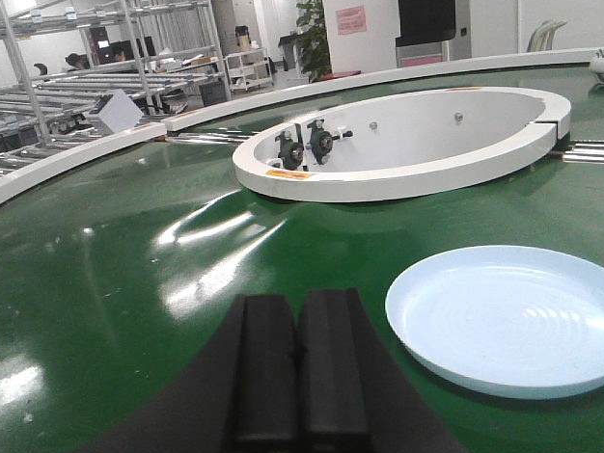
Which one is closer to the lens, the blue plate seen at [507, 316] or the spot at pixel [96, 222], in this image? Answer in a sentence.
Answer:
Looking at the blue plate seen at [507, 316] and the spot at pixel [96, 222], the camera sits closer to the blue plate seen at [507, 316].
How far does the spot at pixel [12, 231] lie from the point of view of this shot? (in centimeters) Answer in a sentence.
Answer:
The spot at pixel [12, 231] is at a depth of 79.8 centimeters.
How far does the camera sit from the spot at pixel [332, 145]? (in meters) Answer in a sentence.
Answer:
The spot at pixel [332, 145] lies at roughly 1.116 meters from the camera.
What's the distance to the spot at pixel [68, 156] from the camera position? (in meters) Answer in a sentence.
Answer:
In camera coordinates, the spot at pixel [68, 156] has a depth of 1.150 meters.
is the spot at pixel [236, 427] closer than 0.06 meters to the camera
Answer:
No.
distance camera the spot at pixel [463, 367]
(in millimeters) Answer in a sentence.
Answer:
The camera is separated from the spot at pixel [463, 367] by 338 millimeters.
